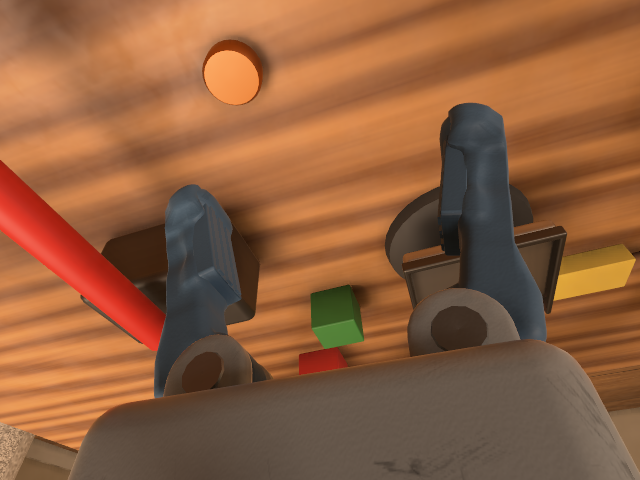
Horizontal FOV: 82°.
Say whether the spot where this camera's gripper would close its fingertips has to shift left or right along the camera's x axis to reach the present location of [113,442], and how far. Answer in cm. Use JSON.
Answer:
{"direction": "left", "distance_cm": 3.1}

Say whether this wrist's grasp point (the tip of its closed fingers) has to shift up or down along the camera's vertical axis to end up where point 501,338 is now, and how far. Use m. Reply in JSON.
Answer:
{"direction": "down", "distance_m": 0.038}

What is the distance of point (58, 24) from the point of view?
235 mm

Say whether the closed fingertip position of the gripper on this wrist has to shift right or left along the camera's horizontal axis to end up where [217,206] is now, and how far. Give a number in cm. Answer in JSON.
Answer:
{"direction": "left", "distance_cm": 3.5}

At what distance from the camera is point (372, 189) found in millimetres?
339

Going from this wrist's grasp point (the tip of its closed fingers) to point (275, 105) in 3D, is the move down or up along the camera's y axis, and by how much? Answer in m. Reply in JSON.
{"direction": "up", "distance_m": 0.080}

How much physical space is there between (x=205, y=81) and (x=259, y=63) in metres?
0.04

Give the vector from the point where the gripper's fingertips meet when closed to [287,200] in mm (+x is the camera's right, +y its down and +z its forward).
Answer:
(-32, -15, 223)

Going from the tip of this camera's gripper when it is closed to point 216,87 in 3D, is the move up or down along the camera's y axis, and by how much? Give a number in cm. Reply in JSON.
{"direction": "up", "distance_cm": 8.3}

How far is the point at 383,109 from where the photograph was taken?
0.935 feet

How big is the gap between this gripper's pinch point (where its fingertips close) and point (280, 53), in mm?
172

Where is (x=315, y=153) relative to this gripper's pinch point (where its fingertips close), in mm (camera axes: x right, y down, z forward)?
(-5, -51, 189)

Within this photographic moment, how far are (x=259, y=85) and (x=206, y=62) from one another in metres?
0.04

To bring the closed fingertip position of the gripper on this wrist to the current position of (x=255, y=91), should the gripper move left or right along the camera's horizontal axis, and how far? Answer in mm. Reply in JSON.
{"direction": "left", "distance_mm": 46}

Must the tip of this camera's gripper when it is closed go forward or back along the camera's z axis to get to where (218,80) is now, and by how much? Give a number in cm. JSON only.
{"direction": "forward", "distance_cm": 12.8}

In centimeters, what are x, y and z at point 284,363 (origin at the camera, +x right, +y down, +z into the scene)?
(-5.5, 19.1, 57.0)

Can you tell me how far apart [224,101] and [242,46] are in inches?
1.50

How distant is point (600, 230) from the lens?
391mm

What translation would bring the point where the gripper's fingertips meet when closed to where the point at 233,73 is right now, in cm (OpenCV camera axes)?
(-5.9, -8.9, 12.5)

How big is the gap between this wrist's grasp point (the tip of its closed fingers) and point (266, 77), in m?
0.18
